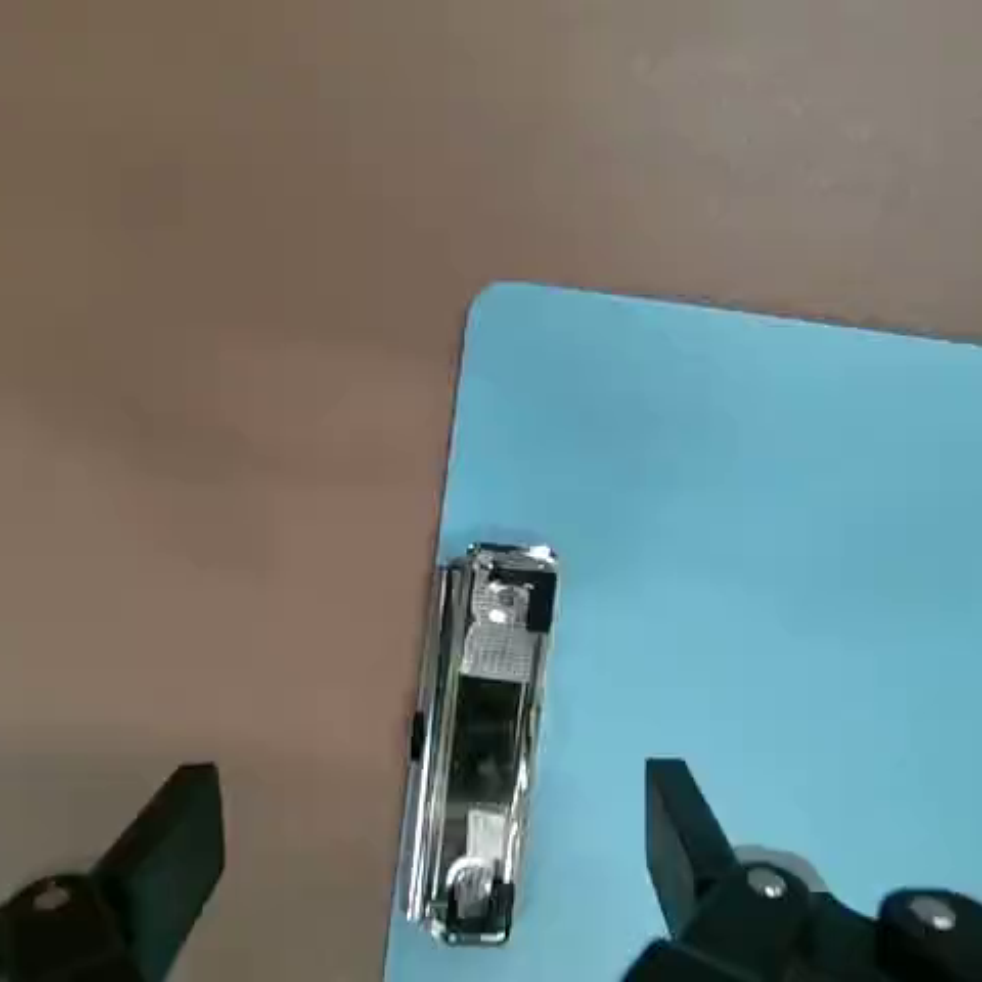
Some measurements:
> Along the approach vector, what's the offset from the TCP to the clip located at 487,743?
0.035 m
